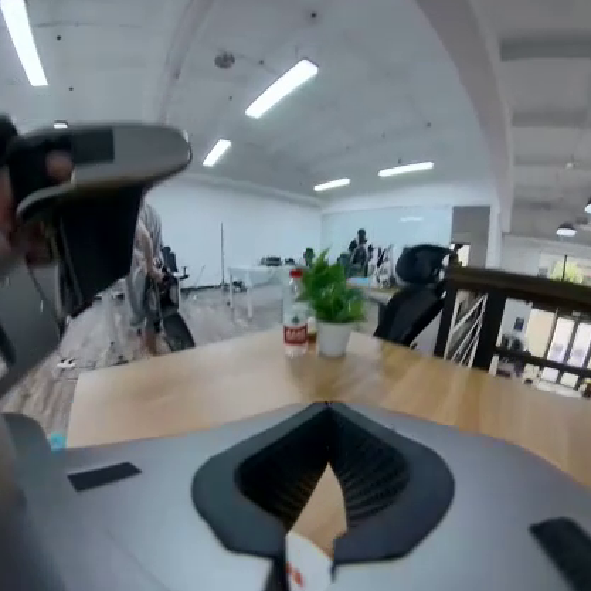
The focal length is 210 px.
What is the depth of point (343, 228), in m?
6.461
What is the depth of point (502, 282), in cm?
55.6
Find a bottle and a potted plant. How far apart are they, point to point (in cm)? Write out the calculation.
Bottle: at (292, 309), depth ≈ 54.0 cm
Potted plant: at (338, 306), depth ≈ 57.0 cm
Offset across the image ≈ 11.7 cm
Depth offset = 57.0 - 54.0 = 3.0 cm
Total distance = sqrt(offset across the image^2 + depth offset^2) = sqrt(11.7^2 + 3.0^2) = 12.1 cm
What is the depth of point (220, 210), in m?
5.287
